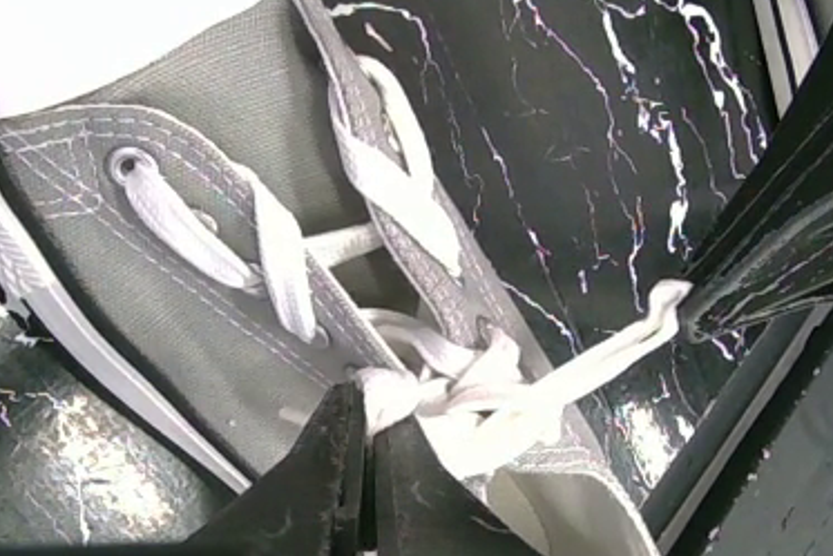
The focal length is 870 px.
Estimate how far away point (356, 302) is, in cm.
18.9
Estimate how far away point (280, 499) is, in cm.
9.6
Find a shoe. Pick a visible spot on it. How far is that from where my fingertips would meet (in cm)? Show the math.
Where the fingertips would meet: pixel (376, 414), depth ~ 14.9 cm
Shoe: pixel (184, 179), depth ~ 16.4 cm
Forward = object depth - fingertip depth = 16.4 - 14.9 = 1.5 cm
Right of the fingertips ~ -3.6 cm
Down from the fingertips ~ -4.2 cm
Total distance = sqrt(forward**2 + right**2 + down**2) = sqrt(1.5**2 + (-3.6)**2 + (-4.2)**2) = 5.7 cm
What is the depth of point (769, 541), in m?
0.39
